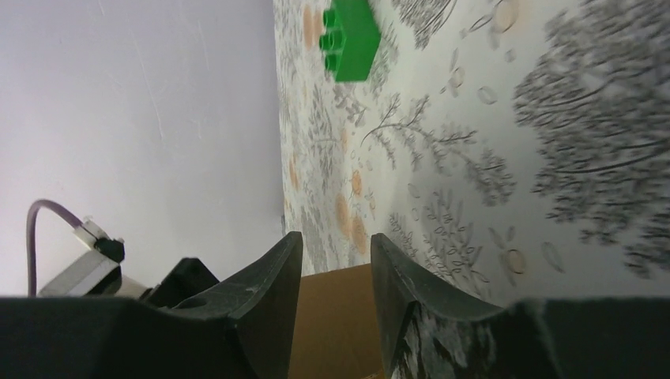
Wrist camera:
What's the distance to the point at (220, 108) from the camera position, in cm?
62.2 centimeters

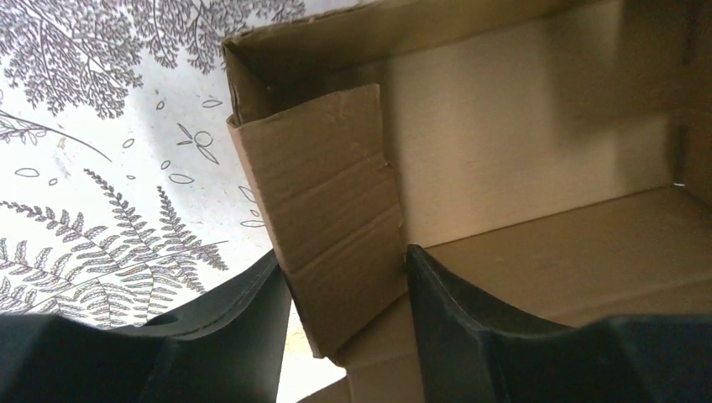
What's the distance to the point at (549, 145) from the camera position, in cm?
15.7 centimeters

